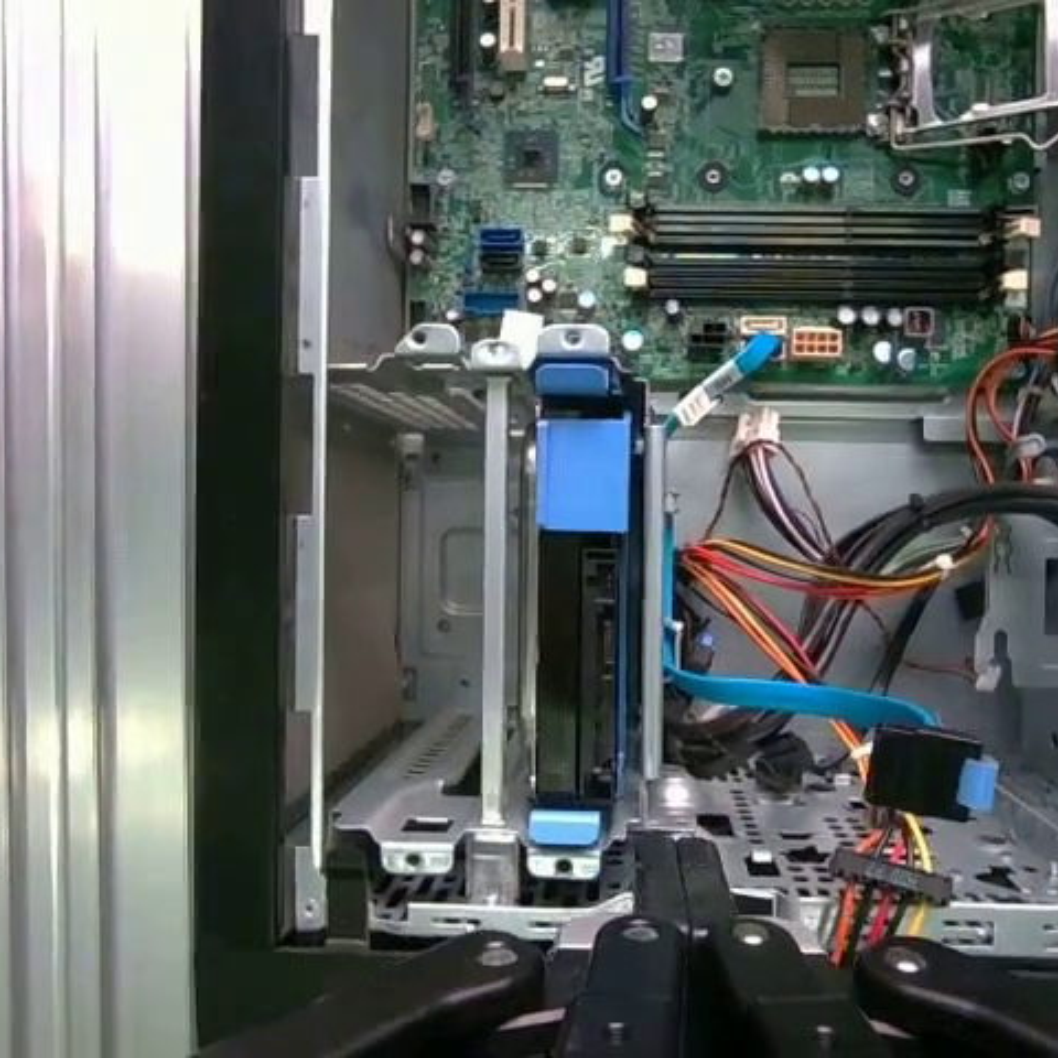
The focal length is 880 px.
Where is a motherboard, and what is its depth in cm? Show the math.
Location: (677, 175)
Opposite edges: (411, 193), (1034, 193)
Apparent size = 1034 − 411 = 623 px
True size ≈ 24.6 cm
Distance from the camera = focal length × true size ÷ apparent size = 880 × 24.6 ÷ 623 = 34.7 cm
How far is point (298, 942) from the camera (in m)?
0.198
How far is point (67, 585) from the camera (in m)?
0.376
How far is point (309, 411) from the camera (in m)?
0.201
